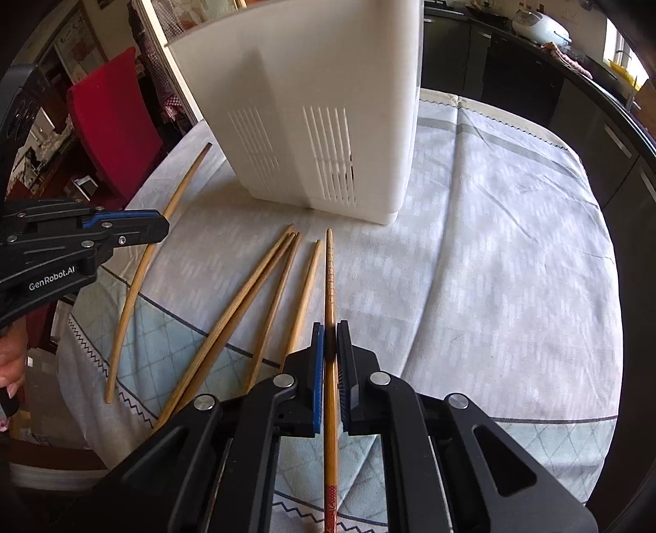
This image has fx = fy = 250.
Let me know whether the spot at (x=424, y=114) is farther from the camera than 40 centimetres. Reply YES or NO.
NO
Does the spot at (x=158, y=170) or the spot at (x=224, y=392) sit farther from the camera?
spot at (x=158, y=170)
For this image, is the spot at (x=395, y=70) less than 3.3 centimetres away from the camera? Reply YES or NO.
NO
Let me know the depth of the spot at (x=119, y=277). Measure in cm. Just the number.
21.1
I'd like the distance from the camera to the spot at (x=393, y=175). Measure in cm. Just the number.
13.7
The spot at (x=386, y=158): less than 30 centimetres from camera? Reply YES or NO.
YES
